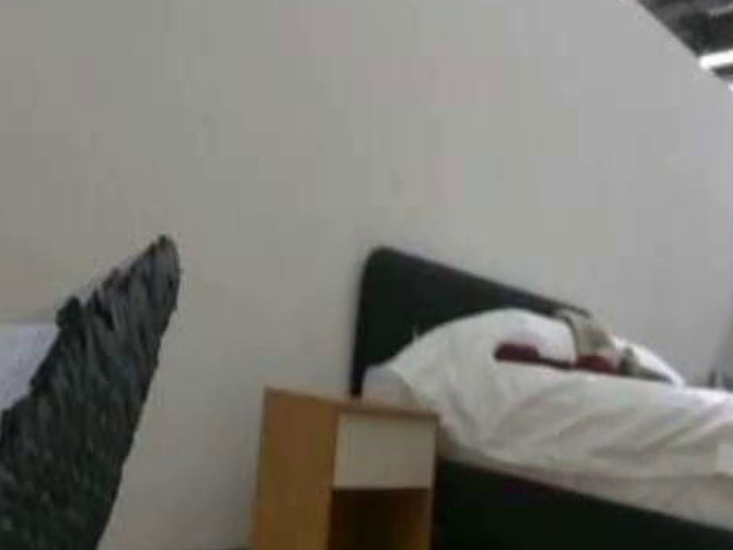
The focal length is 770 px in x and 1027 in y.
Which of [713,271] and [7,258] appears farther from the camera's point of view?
[713,271]

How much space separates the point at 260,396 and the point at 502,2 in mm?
1448

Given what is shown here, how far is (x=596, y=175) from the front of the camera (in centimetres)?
321.2

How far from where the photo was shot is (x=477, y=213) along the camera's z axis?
2771 millimetres

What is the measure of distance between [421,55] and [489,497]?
118.4cm

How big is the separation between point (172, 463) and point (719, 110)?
10.380ft

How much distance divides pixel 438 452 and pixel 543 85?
4.547ft

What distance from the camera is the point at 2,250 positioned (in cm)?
181.3

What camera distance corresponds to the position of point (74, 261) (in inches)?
75.28

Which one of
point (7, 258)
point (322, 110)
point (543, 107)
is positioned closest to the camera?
point (7, 258)

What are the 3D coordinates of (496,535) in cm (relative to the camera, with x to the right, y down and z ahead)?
(33.9, 50.4, 194.9)

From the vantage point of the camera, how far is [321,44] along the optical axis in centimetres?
234.3

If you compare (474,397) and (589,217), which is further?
(589,217)

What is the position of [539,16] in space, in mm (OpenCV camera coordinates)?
(694, -771, 2975)

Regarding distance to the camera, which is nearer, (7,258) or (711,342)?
(7,258)

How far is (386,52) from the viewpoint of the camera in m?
2.50

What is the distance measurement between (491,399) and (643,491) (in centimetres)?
46.4

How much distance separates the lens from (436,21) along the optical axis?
2637 millimetres

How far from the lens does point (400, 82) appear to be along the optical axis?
2.54 meters

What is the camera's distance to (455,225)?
2.71 meters

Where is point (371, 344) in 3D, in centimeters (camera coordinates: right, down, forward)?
(2.3, 16.9, 247.8)

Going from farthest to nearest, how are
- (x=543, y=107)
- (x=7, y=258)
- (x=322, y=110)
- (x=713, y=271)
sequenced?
(x=713, y=271) > (x=543, y=107) > (x=322, y=110) > (x=7, y=258)

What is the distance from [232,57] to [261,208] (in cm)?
32.9
